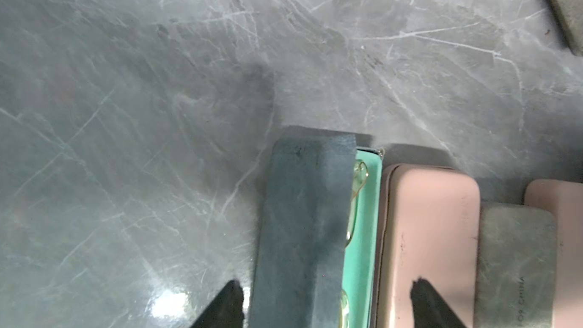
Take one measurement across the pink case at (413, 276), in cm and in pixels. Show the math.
True span ≈ 6.7 cm
Edge pixels: (379, 273), (475, 282)
Span in pixels = √((475 - 379)² + (282 - 273)²) = 96 px
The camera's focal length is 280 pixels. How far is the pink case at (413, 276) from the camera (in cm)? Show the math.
Distance = focal length × true span / span in pixels = 280 × 6.7 / 96 = 19.5 cm
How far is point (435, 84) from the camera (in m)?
0.231
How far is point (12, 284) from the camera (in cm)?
15.6
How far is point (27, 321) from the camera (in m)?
0.157
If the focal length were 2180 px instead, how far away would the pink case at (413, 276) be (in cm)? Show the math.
Distance = focal length × true span / span in pixels = 2180 × 6.7 / 96 = 152.1 cm
